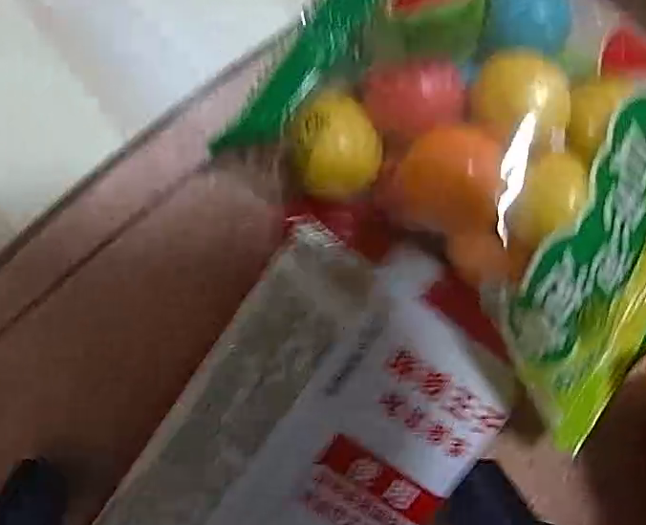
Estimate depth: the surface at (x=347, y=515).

10.1 centimeters.

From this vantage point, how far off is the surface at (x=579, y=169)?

8.8 centimeters.

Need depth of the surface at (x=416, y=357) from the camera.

9.9 centimeters.

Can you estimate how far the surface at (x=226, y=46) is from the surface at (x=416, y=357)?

6.5 centimeters.

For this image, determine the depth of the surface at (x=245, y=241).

10.4 centimeters.

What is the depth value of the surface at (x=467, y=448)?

10.2 centimeters.

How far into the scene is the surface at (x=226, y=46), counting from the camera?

10.2 centimeters.

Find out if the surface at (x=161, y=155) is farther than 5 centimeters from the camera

Yes.

